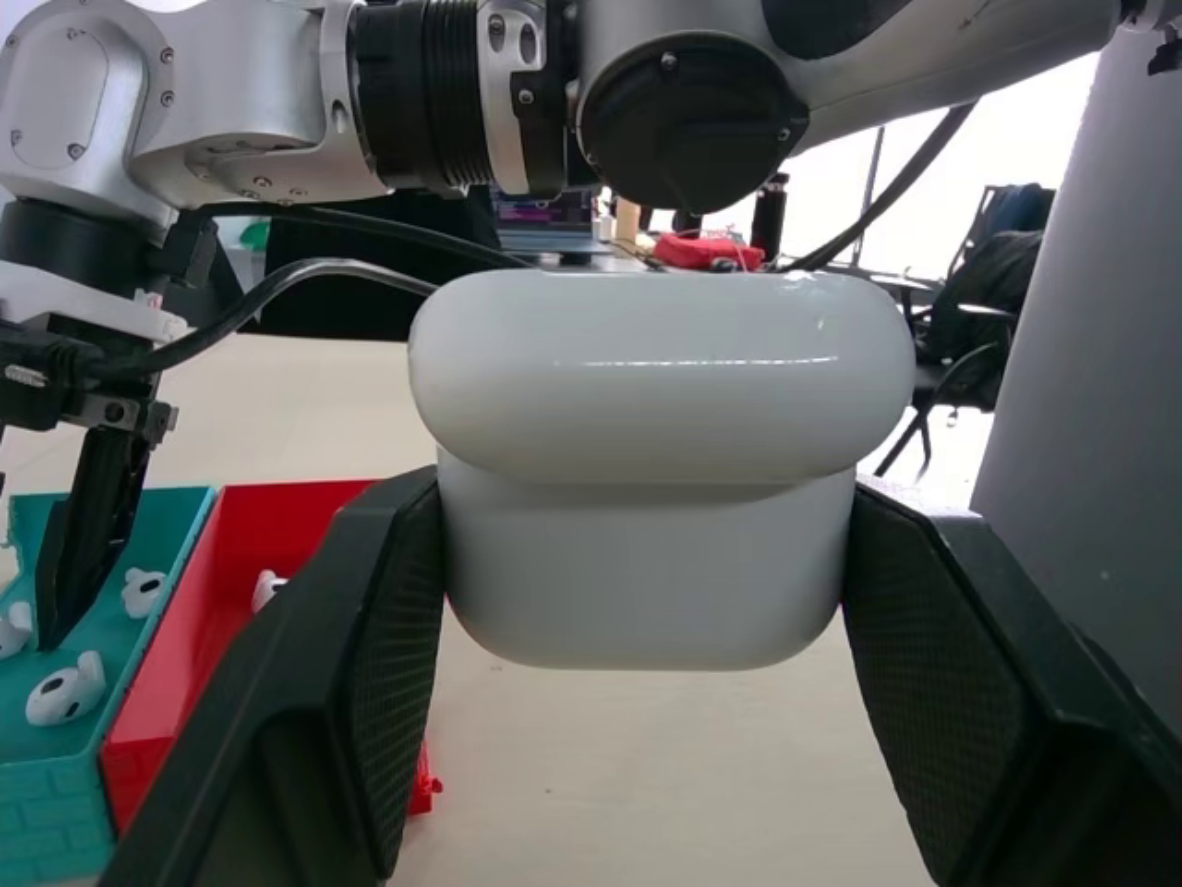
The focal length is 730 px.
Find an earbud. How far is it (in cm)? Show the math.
Pixel: (67, 693)
Edge pixels: (53, 673), (82, 716)
Apparent size = sqrt((82 - 53)^2 + (716 - 673)^2) = 52 px
Actual size ≈ 1.8 cm
Depth = focal length * actual size / apparent size = 730 * 1.8 / 52 = 25.3 cm
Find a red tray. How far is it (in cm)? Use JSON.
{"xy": [244, 544], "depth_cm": 32.9}
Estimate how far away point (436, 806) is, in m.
0.254
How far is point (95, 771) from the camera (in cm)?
20.6
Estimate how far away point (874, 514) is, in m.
0.085
